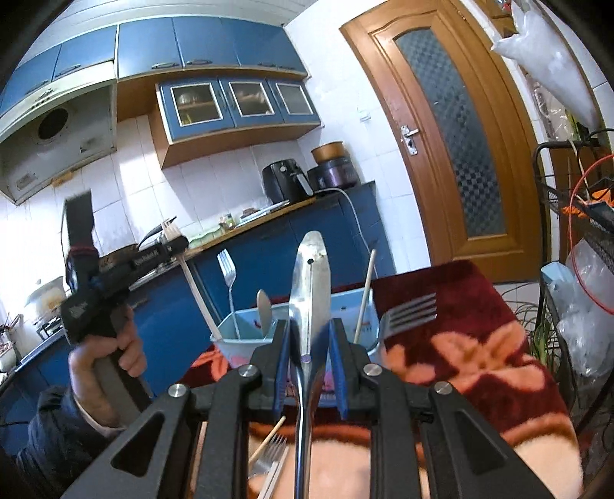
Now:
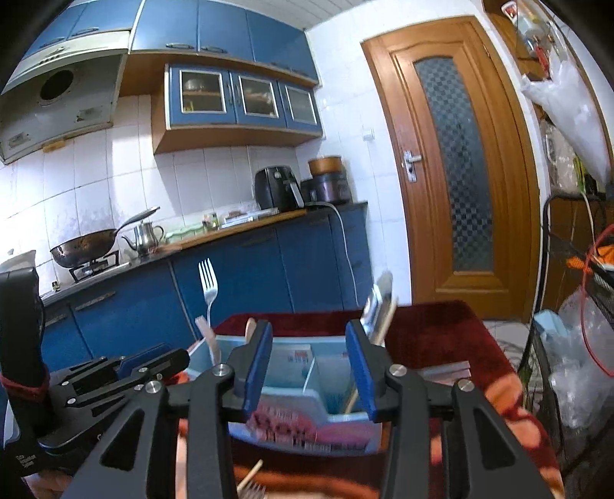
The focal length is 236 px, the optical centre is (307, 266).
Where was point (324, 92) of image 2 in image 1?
[314, 82]
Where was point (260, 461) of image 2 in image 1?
[283, 417]
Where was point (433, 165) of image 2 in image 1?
[431, 136]
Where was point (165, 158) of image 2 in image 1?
[173, 171]
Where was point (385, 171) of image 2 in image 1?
[386, 149]
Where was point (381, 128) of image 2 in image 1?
[375, 108]
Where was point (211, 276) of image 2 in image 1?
[229, 263]
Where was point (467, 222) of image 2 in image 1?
[474, 187]
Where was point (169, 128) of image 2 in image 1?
[171, 142]
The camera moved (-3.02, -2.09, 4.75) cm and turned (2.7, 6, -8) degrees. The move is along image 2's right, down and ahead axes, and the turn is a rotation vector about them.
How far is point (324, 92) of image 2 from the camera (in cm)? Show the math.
Match in image 1: (314, 82)
Lens distortion: too large to triangulate
Depth by eye ~ 137.0 cm
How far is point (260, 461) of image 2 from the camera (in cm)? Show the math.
Match in image 1: (283, 417)
Lens distortion: too large to triangulate
Depth by eye ~ 18.0 cm
